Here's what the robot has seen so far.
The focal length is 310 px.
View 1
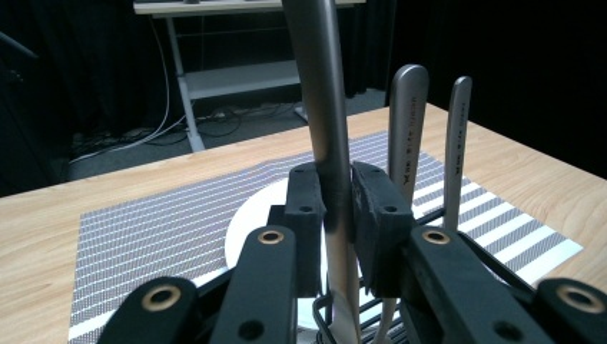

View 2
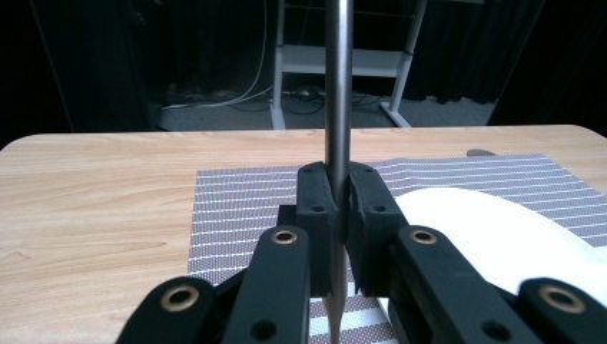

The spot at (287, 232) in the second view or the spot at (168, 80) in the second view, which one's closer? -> I'd say the spot at (287, 232) in the second view.
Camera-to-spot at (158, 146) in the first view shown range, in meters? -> 1.73 m or so.
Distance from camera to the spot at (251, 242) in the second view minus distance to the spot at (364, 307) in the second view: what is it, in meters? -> Estimated 0.04 m.
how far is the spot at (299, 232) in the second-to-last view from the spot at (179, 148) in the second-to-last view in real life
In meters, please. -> My estimate is 1.79 m.
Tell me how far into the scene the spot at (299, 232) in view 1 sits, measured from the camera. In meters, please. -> Approximately 0.08 m.
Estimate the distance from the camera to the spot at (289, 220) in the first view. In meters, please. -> I'd say 0.08 m.
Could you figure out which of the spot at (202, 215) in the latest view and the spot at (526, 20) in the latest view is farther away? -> My answer is the spot at (526, 20) in the latest view.
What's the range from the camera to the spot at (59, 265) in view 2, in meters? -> Estimated at 0.22 m.
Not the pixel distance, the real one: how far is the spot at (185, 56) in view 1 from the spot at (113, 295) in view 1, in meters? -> It comes to 1.74 m.
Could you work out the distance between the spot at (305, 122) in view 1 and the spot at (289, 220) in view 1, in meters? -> Around 1.95 m.
